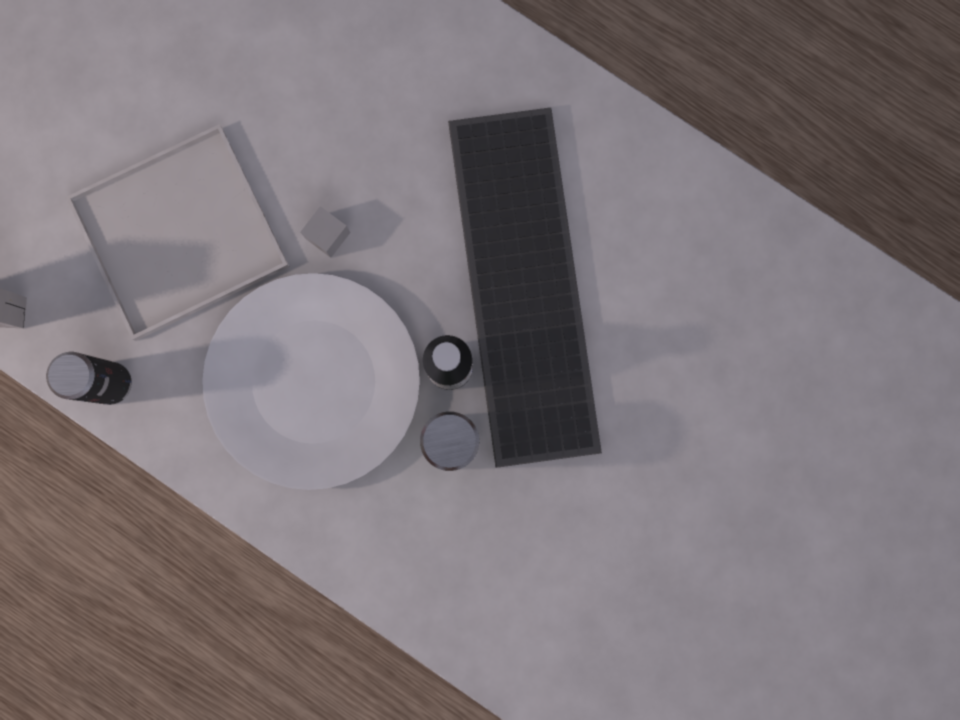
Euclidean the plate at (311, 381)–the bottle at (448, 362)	0.22 m
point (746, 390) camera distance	1.28 m
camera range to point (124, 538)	1.96 m
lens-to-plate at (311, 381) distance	1.27 m
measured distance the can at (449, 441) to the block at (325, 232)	0.31 m
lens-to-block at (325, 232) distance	1.25 m
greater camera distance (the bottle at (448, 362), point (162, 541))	point (162, 541)
